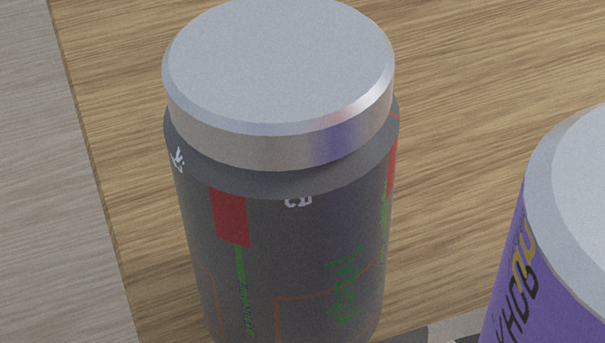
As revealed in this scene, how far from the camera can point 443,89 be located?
0.338m

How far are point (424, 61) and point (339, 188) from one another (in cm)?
19.8

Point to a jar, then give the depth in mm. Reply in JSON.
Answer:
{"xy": [284, 167], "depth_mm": 166}

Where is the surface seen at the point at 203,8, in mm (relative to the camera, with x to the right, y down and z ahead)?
(-54, -89, 393)

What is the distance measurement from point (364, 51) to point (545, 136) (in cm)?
5.3

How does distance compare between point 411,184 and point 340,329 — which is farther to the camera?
point 411,184

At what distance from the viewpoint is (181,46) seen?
18.0 centimetres

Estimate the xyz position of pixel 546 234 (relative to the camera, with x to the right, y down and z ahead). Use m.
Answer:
(0.041, 0.011, 0.122)

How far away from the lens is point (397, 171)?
0.301 meters

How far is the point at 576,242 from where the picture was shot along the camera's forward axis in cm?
11.7

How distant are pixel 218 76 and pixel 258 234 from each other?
0.040m

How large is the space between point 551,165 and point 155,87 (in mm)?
247

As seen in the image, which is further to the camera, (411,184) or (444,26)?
(444,26)

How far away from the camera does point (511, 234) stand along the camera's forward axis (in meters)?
0.140

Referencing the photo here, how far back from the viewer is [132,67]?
0.357 metres

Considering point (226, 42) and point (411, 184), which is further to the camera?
point (411, 184)

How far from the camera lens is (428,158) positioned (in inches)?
12.05

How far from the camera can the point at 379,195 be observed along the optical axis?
188 millimetres
